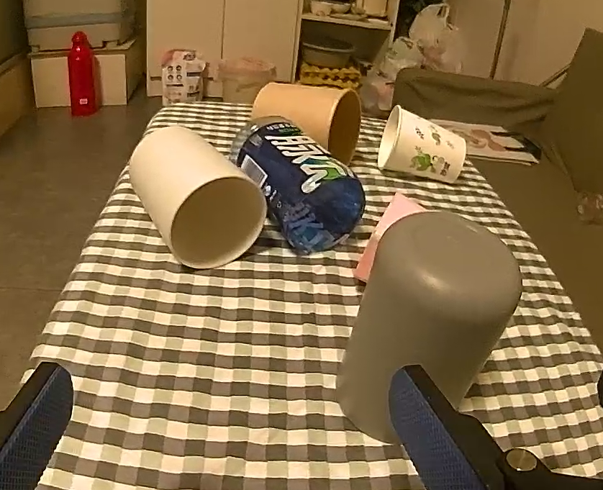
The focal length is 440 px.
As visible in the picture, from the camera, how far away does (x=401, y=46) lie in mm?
1997

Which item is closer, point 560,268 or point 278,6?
point 560,268

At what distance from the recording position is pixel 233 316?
268mm

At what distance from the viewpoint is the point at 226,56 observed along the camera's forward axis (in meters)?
1.920

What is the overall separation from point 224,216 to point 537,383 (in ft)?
0.811

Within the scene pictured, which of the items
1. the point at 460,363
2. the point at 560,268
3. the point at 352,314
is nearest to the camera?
the point at 460,363

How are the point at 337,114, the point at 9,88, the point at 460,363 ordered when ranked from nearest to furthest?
the point at 460,363, the point at 337,114, the point at 9,88

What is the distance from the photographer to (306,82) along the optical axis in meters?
2.081

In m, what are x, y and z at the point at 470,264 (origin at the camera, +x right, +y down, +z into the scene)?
(0.070, 0.008, 0.172)

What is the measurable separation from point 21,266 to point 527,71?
184.2 cm

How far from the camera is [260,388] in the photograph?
0.751 ft

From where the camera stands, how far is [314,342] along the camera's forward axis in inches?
10.31

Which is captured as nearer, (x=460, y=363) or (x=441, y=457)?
(x=441, y=457)

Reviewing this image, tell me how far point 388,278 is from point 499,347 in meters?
0.158

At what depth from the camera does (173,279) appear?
0.285 m

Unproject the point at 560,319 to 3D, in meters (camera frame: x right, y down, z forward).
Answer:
(0.209, 0.057, 0.306)

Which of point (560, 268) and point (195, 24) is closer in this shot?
point (560, 268)

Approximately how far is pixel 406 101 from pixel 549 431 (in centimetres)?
114.4

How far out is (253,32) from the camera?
1.873m

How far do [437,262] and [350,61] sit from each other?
2.239m

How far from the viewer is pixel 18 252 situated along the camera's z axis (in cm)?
98.0

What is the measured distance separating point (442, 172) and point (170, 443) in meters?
0.373

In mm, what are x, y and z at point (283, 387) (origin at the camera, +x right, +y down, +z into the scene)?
(-9, 77, 232)
